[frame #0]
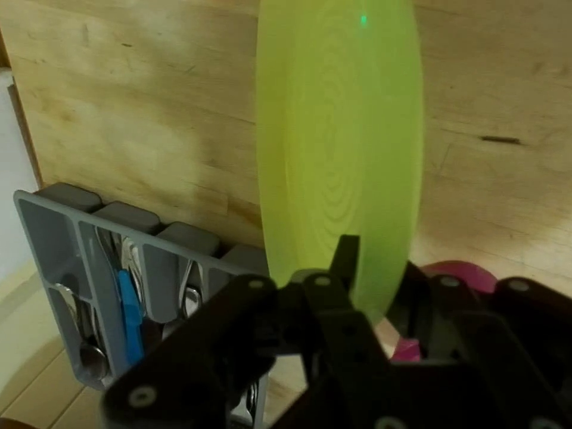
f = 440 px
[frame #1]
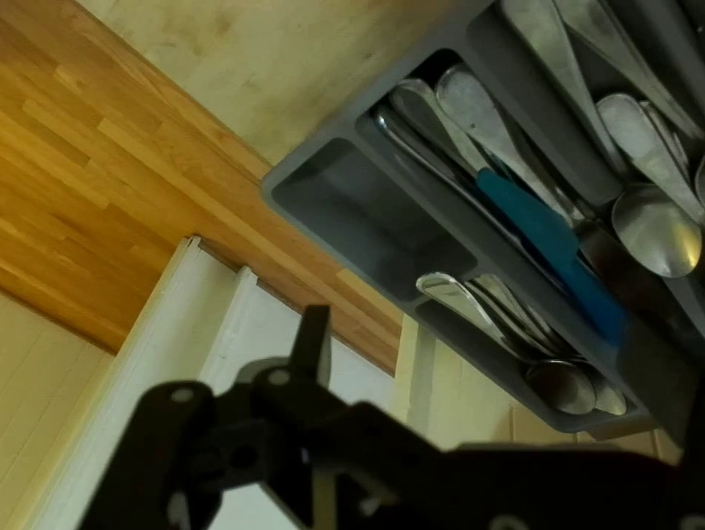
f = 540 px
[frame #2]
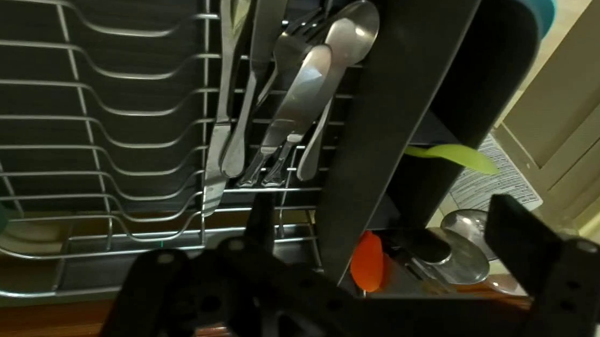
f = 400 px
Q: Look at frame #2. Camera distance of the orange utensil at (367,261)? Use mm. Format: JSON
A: {"result_mm": 299}
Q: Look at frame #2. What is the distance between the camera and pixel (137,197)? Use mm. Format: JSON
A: {"result_mm": 382}
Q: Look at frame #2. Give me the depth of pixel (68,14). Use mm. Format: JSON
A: {"result_mm": 258}
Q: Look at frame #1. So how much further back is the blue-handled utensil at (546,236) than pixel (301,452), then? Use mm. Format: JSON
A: {"result_mm": 193}
